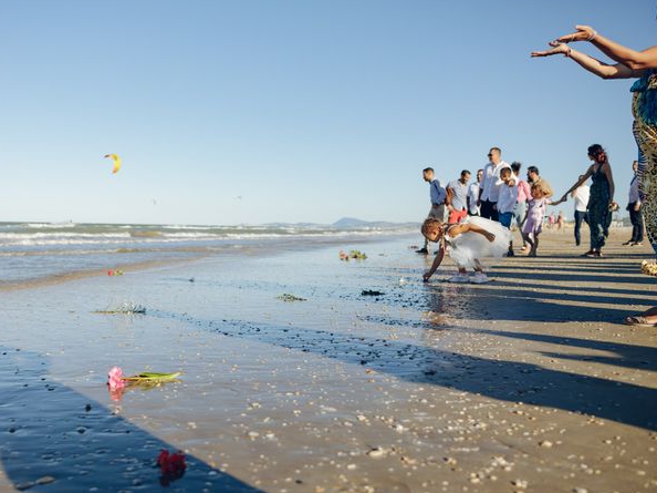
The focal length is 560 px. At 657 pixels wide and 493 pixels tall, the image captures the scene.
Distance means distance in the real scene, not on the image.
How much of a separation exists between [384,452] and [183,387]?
1748 mm

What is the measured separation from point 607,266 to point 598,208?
1.41 meters

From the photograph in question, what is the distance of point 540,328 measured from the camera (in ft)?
19.5

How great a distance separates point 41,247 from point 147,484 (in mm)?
24683

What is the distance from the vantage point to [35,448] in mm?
2862

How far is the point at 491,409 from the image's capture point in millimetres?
3329

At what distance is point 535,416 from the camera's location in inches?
126

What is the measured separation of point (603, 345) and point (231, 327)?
3.72 m

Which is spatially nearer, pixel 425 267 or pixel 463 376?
pixel 463 376

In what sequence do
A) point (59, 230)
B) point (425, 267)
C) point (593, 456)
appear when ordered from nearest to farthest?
point (593, 456) < point (425, 267) < point (59, 230)

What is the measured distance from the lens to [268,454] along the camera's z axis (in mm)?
2723

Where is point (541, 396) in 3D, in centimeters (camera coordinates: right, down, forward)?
(135, 95, 358)

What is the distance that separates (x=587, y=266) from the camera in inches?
518

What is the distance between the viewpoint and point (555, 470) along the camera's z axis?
2493 millimetres

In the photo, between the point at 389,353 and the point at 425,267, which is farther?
the point at 425,267

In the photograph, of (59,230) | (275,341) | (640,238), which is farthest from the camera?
(59,230)

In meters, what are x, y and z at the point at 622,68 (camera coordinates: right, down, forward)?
(2.71, -1.65, 5.18)

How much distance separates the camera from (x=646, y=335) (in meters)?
5.44

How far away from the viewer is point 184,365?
4.56 meters

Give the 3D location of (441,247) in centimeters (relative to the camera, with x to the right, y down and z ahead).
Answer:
(202, 2, 1001)

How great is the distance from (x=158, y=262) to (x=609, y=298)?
12680mm

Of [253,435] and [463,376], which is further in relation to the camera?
[463,376]

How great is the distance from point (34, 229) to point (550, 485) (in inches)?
2107
